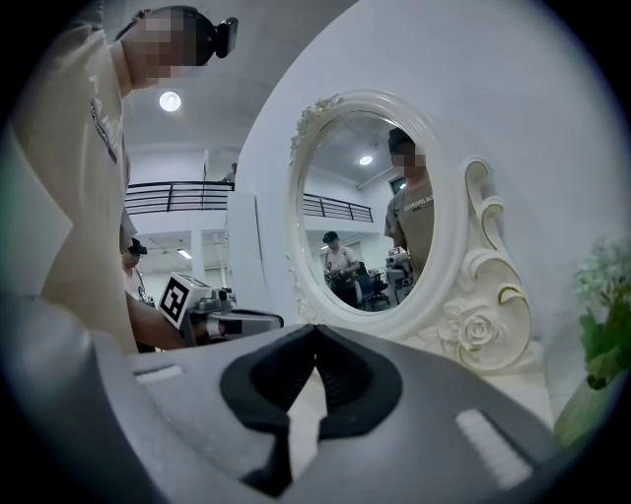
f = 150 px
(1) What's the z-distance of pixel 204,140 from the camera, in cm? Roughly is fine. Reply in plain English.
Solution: The range from the camera to pixel 204,140 is 263 cm.
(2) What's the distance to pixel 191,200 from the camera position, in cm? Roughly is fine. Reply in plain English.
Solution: Along the camera's viewing axis, pixel 191,200 is 279 cm out.
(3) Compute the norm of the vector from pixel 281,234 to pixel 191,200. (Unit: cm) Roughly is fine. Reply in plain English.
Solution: From pixel 281,234 to pixel 191,200 it is 358 cm.
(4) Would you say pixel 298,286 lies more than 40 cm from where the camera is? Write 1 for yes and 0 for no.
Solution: 1
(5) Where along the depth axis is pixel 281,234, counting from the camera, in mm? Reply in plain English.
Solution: Pixel 281,234 appears at a camera distance of 808 mm.
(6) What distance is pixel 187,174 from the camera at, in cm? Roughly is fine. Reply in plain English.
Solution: Pixel 187,174 lies at roughly 297 cm from the camera.
